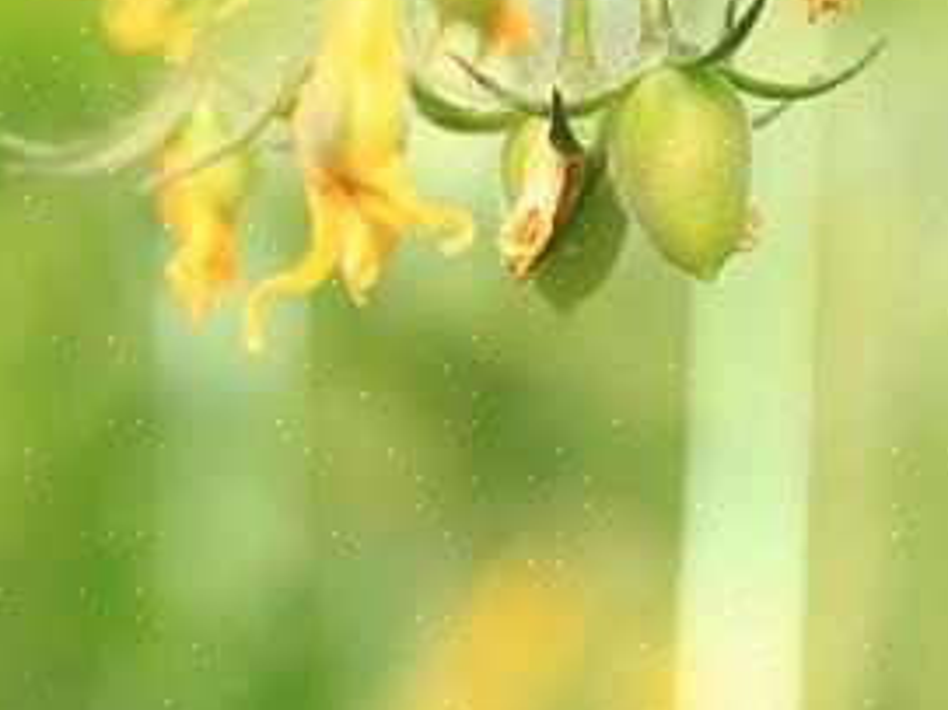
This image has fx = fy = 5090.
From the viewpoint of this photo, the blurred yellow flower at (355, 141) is 12 in away.
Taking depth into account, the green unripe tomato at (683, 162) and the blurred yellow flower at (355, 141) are 1 in apart.
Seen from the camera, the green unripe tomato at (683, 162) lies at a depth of 13 in.
